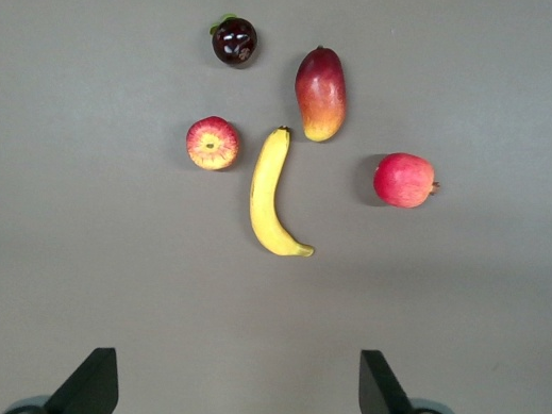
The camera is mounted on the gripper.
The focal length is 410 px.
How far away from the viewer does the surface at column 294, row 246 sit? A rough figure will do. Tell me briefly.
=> 607 millimeters or so.
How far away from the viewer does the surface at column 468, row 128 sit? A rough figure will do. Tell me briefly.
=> 602 millimeters or so.
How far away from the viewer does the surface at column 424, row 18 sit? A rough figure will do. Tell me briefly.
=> 583 millimeters or so.
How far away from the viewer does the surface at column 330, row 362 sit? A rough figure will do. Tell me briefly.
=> 654 millimeters or so.
